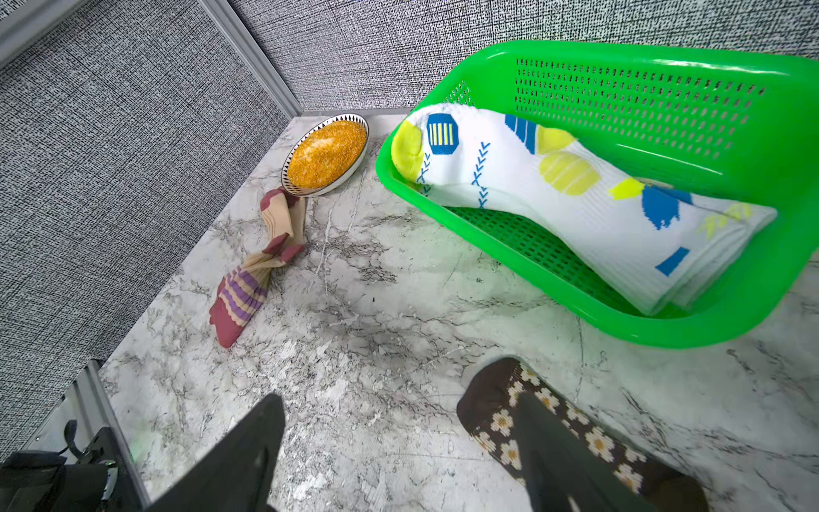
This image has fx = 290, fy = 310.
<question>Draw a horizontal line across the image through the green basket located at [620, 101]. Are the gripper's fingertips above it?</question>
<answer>No.</answer>
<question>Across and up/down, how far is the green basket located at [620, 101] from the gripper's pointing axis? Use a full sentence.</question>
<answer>The sideways and vertical offset from the gripper's axis to the green basket located at [620, 101] is 9.7 in to the right and 3.2 in up.</answer>
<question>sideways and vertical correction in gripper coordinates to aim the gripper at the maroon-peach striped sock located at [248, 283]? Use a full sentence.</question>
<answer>The sideways and vertical offset from the gripper's axis to the maroon-peach striped sock located at [248, 283] is 9.7 in to the left and 6.6 in down.</answer>
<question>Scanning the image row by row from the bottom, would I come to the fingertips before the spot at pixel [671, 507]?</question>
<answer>No.</answer>
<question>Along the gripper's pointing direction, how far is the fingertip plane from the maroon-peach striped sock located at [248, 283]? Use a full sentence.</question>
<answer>Moving straight along its axis, the tool tip reaches the level of the maroon-peach striped sock located at [248, 283] after 12.9 in.</answer>
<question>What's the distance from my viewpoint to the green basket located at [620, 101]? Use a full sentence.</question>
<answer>From the lens, the green basket located at [620, 101] is about 12.6 in away.</answer>
